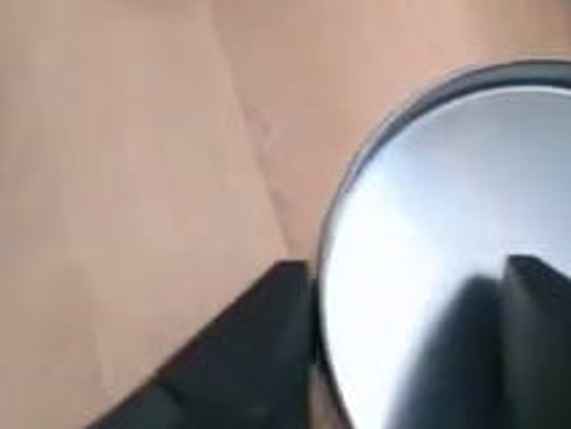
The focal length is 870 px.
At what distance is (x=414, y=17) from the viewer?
0.710 feet

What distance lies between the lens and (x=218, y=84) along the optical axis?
20.5 cm

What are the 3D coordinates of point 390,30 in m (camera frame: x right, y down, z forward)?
(0.026, -0.046, 0.215)

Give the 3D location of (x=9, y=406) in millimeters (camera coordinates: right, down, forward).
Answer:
(-54, 38, 178)

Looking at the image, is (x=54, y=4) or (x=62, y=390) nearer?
(x=62, y=390)

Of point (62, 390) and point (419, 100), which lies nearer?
point (419, 100)

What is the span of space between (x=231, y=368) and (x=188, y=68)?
139 mm

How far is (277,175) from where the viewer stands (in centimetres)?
20.0

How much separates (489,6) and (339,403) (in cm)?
15.1

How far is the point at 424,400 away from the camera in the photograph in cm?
10.3

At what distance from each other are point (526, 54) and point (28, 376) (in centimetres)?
14.0

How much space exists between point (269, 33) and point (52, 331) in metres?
0.085

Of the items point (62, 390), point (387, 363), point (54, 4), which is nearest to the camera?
point (387, 363)

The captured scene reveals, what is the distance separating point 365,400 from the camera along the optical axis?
10.1cm

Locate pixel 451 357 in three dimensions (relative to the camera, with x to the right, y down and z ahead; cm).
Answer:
(2.0, 1.7, 10.5)

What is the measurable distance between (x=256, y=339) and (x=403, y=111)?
42mm

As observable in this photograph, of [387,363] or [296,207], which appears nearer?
[387,363]

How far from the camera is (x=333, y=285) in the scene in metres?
0.104

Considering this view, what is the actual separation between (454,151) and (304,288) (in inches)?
1.22

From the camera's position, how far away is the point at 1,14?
0.663ft

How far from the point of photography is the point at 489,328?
0.352ft

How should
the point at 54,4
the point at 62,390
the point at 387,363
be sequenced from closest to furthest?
the point at 387,363 < the point at 62,390 < the point at 54,4

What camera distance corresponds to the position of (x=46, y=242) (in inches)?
7.43
